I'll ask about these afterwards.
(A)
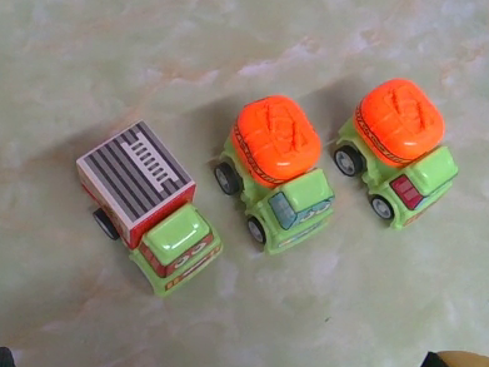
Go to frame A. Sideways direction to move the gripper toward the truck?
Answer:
left
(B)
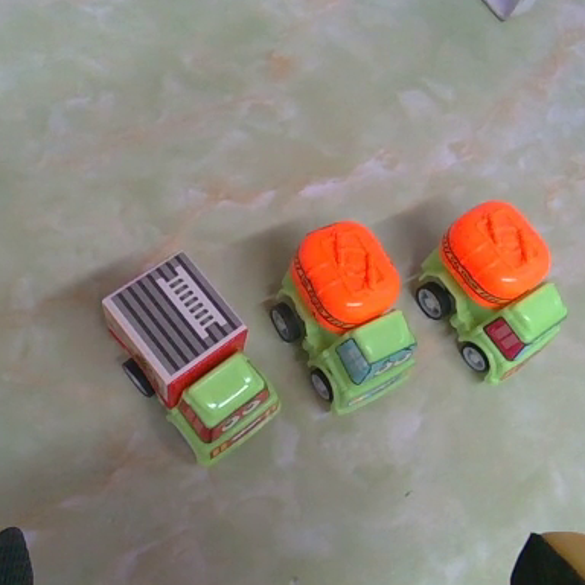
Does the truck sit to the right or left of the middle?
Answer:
left
